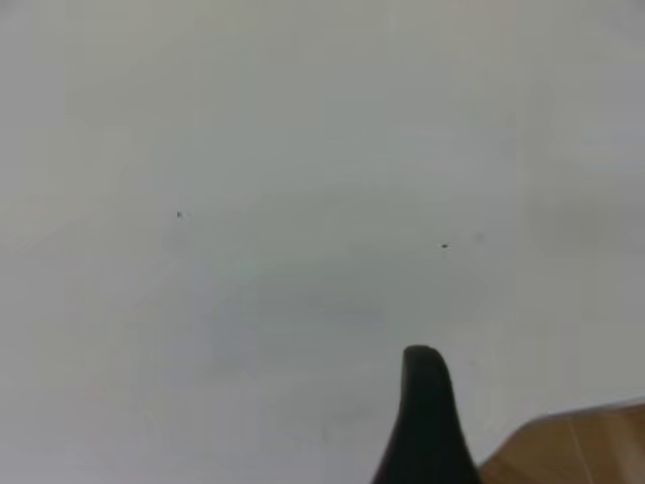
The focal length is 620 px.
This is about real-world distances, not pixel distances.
Distance (point (x=65, y=330), point (x=535, y=111)): 409 millimeters
range to point (x=2, y=192): 515 millimeters
point (x=65, y=330) camera range: 458 millimeters
point (x=129, y=33) camera distance: 584 millimeters
3D distance between point (x=129, y=33) and point (x=84, y=329): 290 millimeters
depth at point (x=84, y=329): 458 millimeters
distance from camera to point (x=622, y=339): 431 millimeters
point (x=511, y=239) depth value: 469 millimeters
